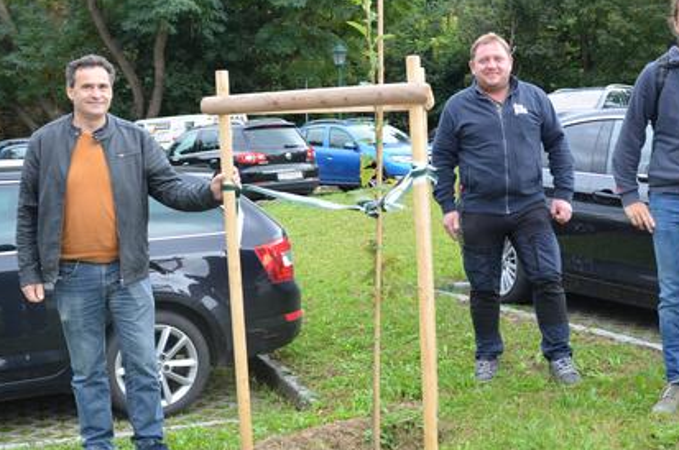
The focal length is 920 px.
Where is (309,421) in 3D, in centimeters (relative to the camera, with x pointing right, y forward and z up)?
(-16, 494, -105)

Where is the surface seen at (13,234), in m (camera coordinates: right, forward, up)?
(-1.88, 5.36, -0.05)

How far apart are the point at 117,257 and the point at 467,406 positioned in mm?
2017

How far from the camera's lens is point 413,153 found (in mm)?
3905

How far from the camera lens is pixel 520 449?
4205 millimetres

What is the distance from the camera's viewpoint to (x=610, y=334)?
20.6 ft

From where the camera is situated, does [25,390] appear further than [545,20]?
No

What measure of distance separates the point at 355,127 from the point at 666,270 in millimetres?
15523

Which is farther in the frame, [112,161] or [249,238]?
[249,238]

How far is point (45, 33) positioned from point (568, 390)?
109 feet

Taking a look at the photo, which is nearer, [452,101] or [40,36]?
[452,101]

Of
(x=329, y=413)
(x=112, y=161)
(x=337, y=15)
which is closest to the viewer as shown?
(x=112, y=161)

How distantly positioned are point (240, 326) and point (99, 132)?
1095mm

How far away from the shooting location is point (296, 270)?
967 cm

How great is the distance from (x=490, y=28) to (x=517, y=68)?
7.19 feet

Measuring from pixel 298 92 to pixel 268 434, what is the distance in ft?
6.17

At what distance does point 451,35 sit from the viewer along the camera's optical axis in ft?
130

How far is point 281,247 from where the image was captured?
5844mm

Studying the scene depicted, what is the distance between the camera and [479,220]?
17.1 feet

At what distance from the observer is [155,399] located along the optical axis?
4.33m

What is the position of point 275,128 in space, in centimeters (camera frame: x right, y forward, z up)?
(-120, 1716, 180)

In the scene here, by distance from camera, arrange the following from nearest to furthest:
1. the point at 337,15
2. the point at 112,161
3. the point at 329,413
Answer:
the point at 112,161 → the point at 329,413 → the point at 337,15

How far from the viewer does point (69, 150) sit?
13.4 feet
